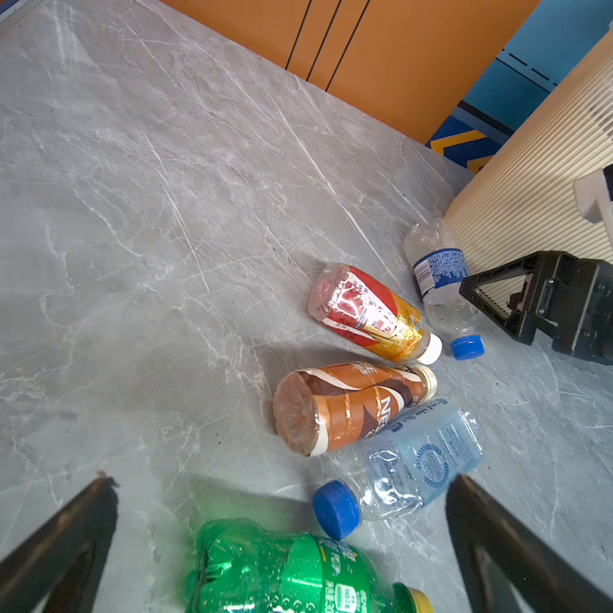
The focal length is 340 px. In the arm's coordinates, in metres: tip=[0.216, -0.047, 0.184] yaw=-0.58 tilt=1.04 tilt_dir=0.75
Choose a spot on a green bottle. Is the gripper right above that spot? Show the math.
Green bottle: at (283, 573)
Spot straight below the gripper: (181, 510)
Error right in the image ≈ 0.051 m
Error up in the image ≈ -0.030 m
Image right, in the arm's axes = (cos(yaw), sin(yaw)) = (cos(-0.58), sin(-0.58)) = (0.836, -0.548)
Image up, in the arm's axes = (-sin(yaw), cos(yaw)) = (0.548, 0.836)
Move = error right · image right + error up · image up = 0.051 · (0.836, -0.548) + (-0.030) · (0.548, 0.836) = (0.026, -0.053) m
New position = tip + move = (0.216, -0.047) + (0.026, -0.053) = (0.242, -0.100) m
Length of the move = √(0.026² + (-0.053)²) = 0.059 m
Lined up (within 0.02 m)? 0.059 ≥ 0.02, so no
